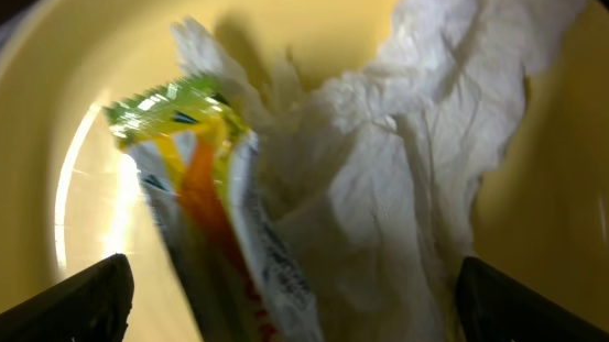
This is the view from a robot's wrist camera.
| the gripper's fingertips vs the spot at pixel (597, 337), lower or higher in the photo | higher |
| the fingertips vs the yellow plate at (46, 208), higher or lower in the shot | lower |
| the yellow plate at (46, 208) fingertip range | 7.9 cm |
